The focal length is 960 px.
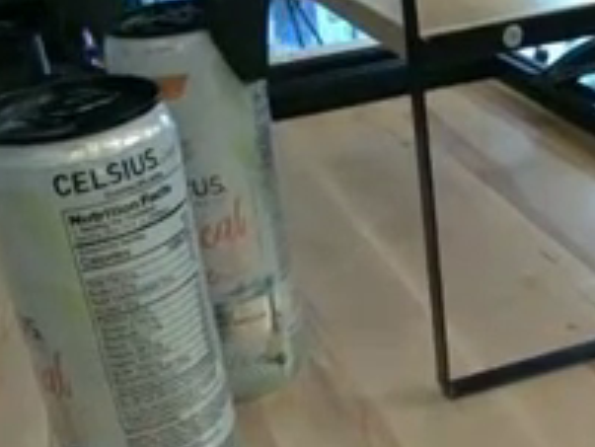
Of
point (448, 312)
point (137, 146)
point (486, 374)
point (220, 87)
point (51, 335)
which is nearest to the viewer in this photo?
point (137, 146)

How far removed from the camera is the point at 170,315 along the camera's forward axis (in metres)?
0.273

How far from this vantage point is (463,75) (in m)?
0.786

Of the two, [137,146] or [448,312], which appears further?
[448,312]

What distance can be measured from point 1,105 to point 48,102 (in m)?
0.015

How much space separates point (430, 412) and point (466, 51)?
0.142 meters

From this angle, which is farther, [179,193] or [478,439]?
[478,439]

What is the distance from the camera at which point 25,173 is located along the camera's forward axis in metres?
0.250

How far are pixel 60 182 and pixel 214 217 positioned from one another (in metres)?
0.116

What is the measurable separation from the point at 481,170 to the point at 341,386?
0.247 metres

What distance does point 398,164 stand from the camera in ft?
2.090

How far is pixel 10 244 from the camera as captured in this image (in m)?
0.265

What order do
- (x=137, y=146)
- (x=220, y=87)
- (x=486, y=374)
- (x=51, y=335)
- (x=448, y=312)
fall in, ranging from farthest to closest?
(x=448, y=312), (x=486, y=374), (x=220, y=87), (x=51, y=335), (x=137, y=146)

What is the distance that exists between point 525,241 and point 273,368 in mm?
175

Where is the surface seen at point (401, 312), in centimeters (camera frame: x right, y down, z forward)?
(5.0, 4.3, 45.9)

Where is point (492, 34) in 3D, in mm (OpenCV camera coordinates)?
(68, -65, 338)

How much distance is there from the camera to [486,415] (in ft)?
1.227

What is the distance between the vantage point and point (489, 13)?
1.152 ft

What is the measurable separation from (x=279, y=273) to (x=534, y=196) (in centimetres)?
22.6

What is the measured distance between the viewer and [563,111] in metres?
0.681

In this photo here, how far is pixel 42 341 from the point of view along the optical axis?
277 millimetres

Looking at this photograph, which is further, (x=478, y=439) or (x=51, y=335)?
(x=478, y=439)

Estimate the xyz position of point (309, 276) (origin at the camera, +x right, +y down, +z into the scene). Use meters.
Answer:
(0.007, 0.029, 0.506)
